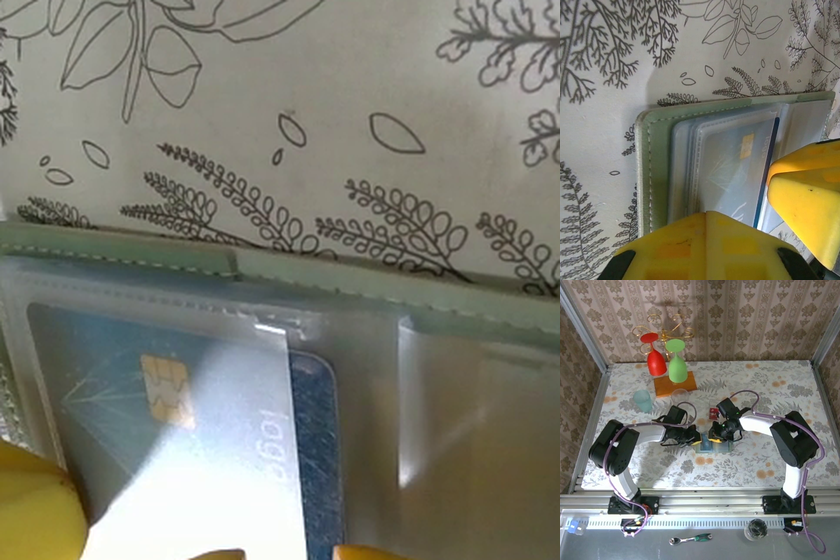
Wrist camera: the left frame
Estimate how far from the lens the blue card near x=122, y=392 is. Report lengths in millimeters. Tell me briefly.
Estimated at 102 millimeters.

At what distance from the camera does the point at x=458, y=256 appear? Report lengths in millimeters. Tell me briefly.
76 millimeters, roughly.

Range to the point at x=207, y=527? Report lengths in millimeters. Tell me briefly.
Around 103 millimeters.

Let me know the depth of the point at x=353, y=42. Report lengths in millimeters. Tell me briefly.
74 millimeters or so.

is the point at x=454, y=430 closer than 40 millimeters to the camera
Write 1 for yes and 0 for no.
0

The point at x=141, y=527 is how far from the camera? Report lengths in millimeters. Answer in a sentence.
The point at x=141, y=527 sits about 113 millimeters away.

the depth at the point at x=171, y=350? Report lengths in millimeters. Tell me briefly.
Looks like 93 millimeters.

